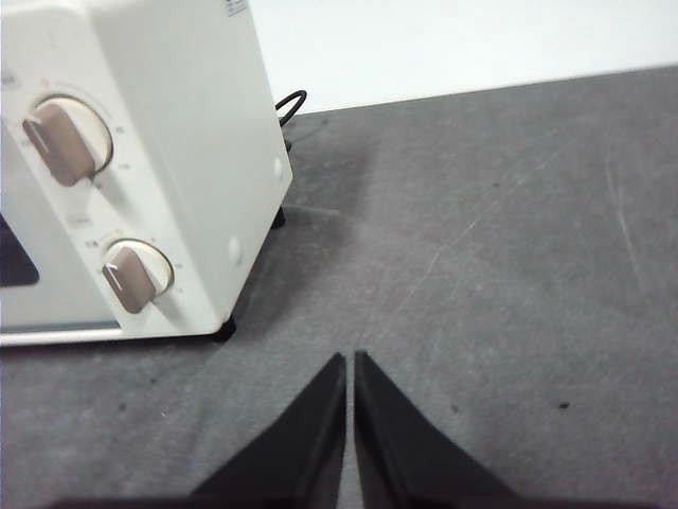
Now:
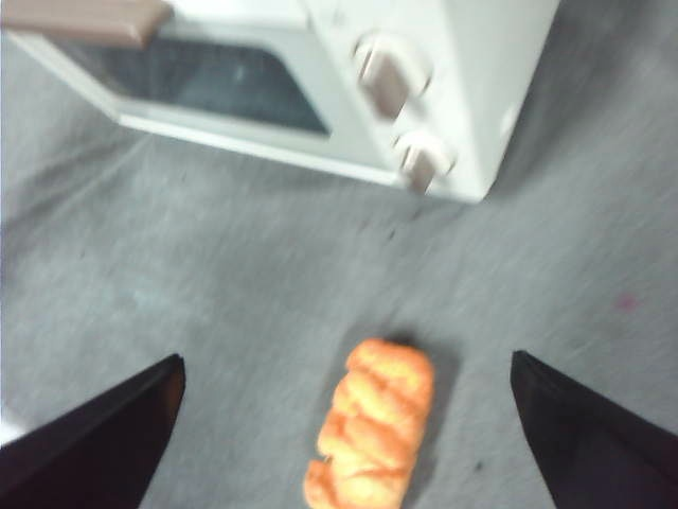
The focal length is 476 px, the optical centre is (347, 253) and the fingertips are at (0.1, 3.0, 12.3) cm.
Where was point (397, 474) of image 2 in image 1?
out of view
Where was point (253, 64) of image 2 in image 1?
out of view
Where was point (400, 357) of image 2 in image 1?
out of view
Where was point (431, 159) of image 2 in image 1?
[138, 261]
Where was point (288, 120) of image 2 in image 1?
out of view
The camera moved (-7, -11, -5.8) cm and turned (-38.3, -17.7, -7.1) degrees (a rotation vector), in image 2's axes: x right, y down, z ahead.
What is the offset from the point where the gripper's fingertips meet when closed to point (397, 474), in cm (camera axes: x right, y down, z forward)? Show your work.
Same point in image 1: out of view, so can't triangulate
Depth ~ 26.8 cm
Right of the camera = (x - centre x) * depth / focal length = (397 - 347) * 26.8 / 476 = 2.8 cm
Down from the camera = (y - centre y) * depth / focal length = (474 - 253) * 26.8 / 476 = 12.4 cm
From the fingertips = (right, down, depth) - fingertips = (2.8, 12.4, 26.8) - (0.1, 3.0, 12.3) = (2.7, 9.4, 14.5) cm
Between the fingers? no
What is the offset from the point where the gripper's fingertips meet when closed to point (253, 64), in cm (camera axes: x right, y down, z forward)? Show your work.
Same point in image 1: out of view, so can't triangulate
Depth ~ 26.0 cm
Right of the camera = (x - centre x) * depth / focal length = (253 - 347) * 26.0 / 476 = -5.1 cm
Down from the camera = (y - centre y) * depth / focal length = (64 - 253) * 26.0 / 476 = -10.3 cm
From the fingertips = (right, down, depth) - fingertips = (-5.1, -10.3, 26.0) - (0.1, 3.0, 12.3) = (-5.2, -13.3, 13.7) cm
Between the fingers? no
